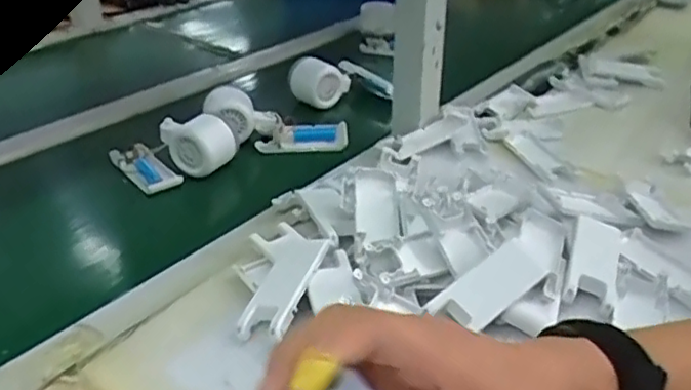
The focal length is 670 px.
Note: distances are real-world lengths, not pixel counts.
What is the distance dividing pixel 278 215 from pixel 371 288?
15.9 centimetres

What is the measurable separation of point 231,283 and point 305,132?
0.265m

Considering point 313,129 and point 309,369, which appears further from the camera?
point 313,129

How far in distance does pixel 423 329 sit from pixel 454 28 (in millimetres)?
1305

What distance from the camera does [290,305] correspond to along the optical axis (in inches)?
19.20

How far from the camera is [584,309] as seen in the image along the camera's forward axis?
1.693ft

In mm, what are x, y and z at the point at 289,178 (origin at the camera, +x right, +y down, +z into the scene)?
(-64, -19, 768)

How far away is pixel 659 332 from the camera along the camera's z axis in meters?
0.355

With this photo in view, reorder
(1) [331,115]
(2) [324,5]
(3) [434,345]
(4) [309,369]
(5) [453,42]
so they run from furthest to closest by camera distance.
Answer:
(5) [453,42], (2) [324,5], (1) [331,115], (3) [434,345], (4) [309,369]

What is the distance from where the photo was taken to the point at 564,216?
0.580m

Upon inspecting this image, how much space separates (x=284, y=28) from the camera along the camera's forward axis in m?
1.306

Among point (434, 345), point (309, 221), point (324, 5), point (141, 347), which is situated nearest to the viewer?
point (434, 345)

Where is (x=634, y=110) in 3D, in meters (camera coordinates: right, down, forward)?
(0.340, -0.100, 0.786)

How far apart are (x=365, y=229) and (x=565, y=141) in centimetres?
29.9

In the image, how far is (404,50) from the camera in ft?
2.301

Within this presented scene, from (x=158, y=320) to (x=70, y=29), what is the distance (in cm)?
71.0

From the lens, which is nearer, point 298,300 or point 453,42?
point 298,300

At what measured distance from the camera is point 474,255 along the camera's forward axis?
1.726 ft

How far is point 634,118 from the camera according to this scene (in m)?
0.773

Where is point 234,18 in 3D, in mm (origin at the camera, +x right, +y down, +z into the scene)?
(-232, -367, 1392)

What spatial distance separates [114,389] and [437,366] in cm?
26.4

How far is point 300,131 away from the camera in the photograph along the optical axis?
2.444 ft
